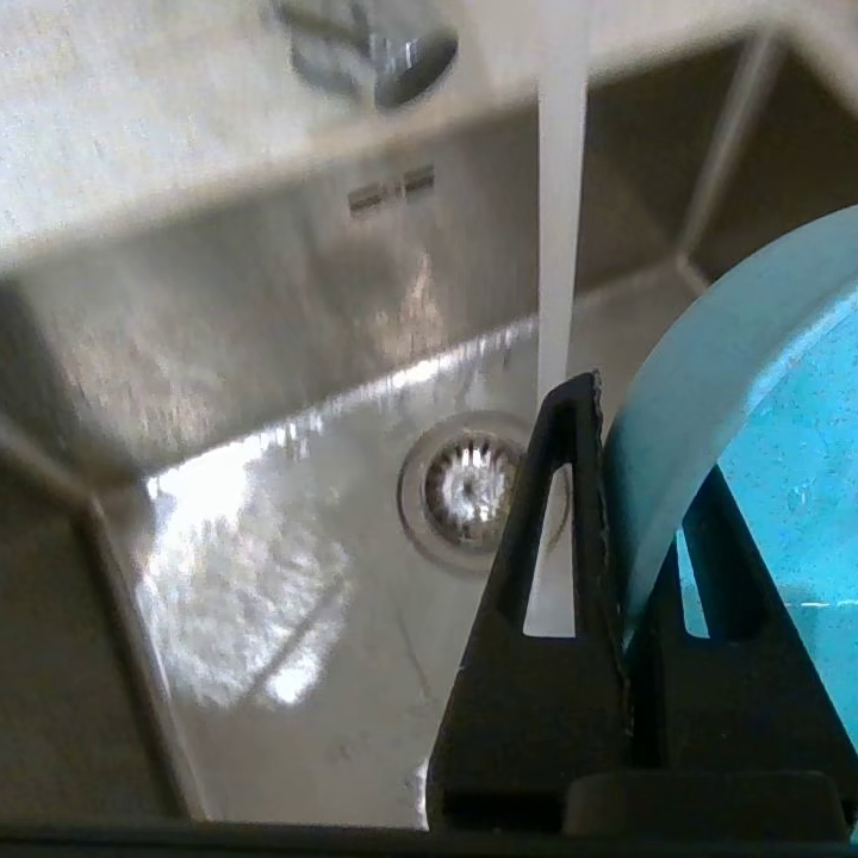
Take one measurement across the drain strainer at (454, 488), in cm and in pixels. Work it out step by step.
Real span ≈ 11.1 cm
Edge pixels: (435, 560), (476, 412)
Span in pixels = √((476 - 435)² + (560 - 412)²) = 154 px
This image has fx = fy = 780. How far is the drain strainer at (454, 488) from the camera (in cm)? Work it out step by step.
Depth = focal length · real span / span in pixels = 780 · 11.1 / 154 = 56.2 cm
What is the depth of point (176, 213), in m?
0.38
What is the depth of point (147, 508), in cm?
50.6
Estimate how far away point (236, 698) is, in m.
0.47
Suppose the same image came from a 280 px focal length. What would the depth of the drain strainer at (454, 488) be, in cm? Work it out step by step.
Depth = focal length · real span / span in pixels = 280 · 11.1 / 154 = 20.2 cm
